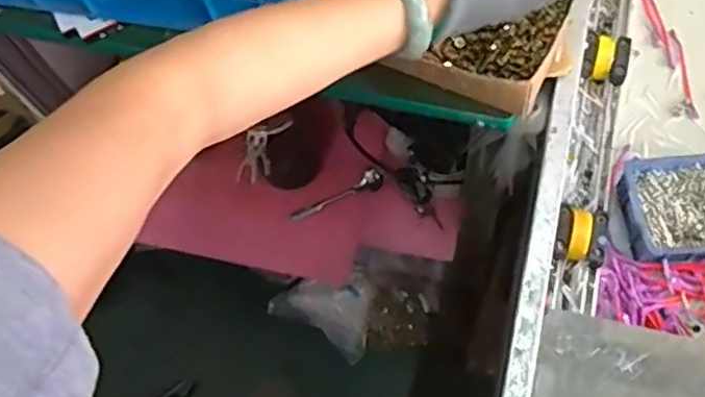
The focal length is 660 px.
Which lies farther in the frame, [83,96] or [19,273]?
[83,96]

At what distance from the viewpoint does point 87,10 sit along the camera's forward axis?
0.70 metres

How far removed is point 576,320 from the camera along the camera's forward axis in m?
0.55

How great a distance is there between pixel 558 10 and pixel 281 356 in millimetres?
915

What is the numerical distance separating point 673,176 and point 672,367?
0.658 ft

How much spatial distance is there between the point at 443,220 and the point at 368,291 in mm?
362

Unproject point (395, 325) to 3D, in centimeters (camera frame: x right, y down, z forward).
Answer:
(8.5, 24.5, 127.9)

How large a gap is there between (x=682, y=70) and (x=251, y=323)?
919 millimetres

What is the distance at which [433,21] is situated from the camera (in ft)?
1.51

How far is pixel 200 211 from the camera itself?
1.03 meters

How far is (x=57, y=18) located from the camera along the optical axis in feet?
2.36

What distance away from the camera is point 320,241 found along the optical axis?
1.03 metres

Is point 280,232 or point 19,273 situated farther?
point 280,232

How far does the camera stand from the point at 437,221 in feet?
3.27

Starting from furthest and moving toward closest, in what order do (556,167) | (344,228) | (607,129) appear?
(344,228) > (607,129) > (556,167)

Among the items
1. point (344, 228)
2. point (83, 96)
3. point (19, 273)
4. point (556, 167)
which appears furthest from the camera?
point (344, 228)

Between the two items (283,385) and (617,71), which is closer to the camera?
(617,71)

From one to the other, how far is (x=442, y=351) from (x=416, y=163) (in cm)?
45.4

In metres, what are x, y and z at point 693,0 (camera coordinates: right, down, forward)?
(0.417, -0.242, 0.762)

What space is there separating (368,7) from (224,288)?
0.97 m

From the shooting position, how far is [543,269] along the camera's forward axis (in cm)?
56.0

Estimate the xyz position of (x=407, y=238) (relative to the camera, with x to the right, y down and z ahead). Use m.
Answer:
(0.086, 0.060, 1.007)

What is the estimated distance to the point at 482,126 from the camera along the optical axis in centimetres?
63.7
